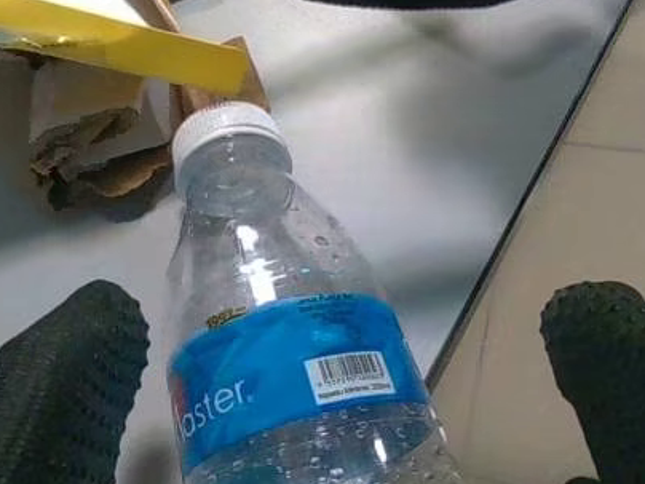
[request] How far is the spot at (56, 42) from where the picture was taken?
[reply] The depth of the spot at (56, 42) is 12.2 centimetres.
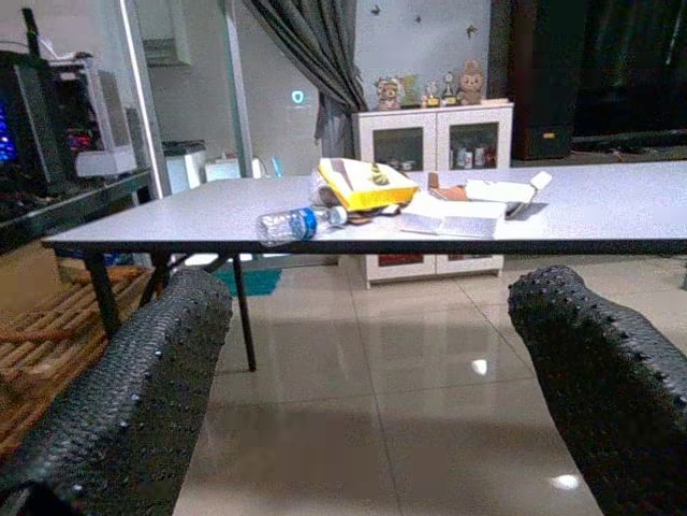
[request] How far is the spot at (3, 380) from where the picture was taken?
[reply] The depth of the spot at (3, 380) is 81.9 centimetres.
